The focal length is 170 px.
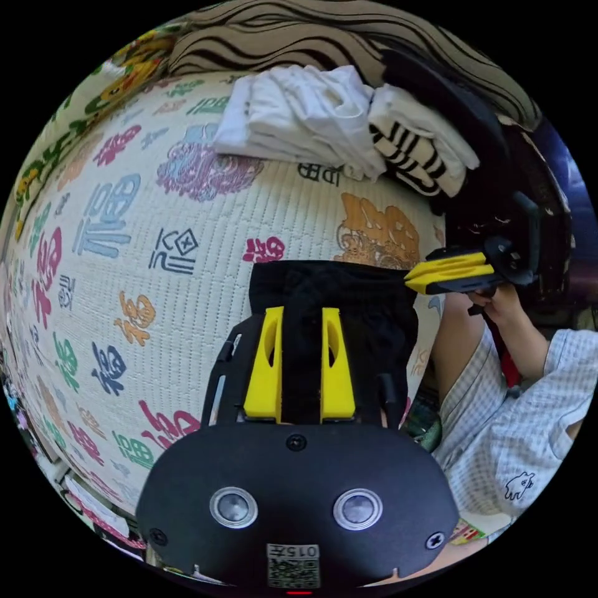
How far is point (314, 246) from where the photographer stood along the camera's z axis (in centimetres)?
24.6

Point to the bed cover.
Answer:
[124,249]

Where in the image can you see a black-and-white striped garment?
(417, 149)

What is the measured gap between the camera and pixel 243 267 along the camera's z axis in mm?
222

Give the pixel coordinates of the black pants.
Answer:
(349, 311)

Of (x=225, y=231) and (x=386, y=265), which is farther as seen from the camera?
(x=386, y=265)

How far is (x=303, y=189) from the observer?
0.793 ft

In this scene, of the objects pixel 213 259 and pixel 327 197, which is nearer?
pixel 213 259

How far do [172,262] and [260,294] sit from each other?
133mm

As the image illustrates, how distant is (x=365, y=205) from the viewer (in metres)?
0.269

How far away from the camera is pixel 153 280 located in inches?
7.45

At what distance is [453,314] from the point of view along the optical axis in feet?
1.026

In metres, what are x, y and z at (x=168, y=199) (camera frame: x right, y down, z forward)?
(-0.203, -0.161, 0.189)

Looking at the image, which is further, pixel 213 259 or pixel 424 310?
pixel 424 310

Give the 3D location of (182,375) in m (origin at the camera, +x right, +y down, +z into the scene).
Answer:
(-0.169, 0.098, 0.201)

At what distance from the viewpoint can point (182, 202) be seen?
196 mm

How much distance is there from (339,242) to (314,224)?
4.6 cm

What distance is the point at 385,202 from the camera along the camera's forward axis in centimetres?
28.2

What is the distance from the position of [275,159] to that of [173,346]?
0.322 meters

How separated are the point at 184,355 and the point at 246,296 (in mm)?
122
